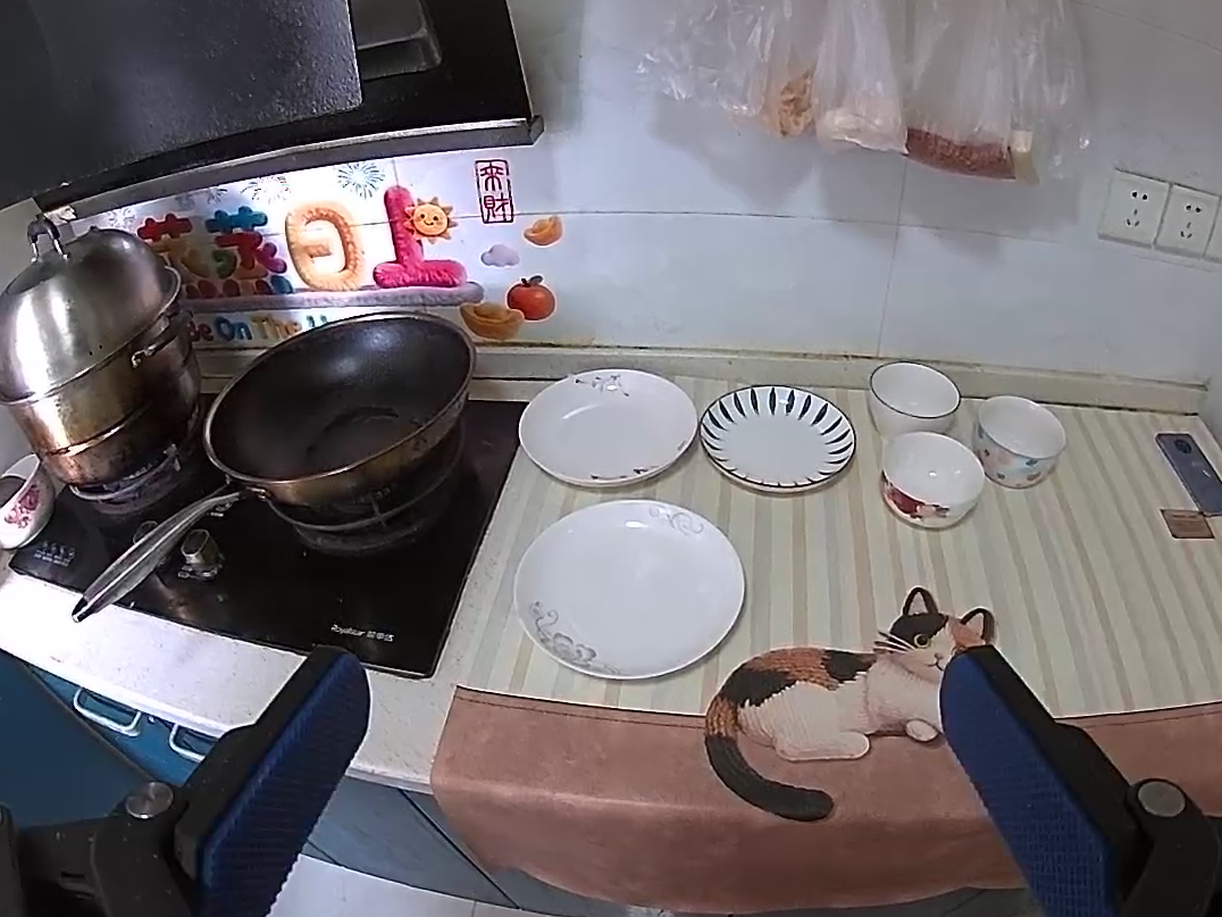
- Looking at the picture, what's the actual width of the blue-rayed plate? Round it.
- 0.18 m.
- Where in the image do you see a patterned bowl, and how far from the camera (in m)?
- (1019, 440), 0.76 m
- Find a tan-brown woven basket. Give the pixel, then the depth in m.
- This image doesn't seem to have a tan-brown woven basket in it.
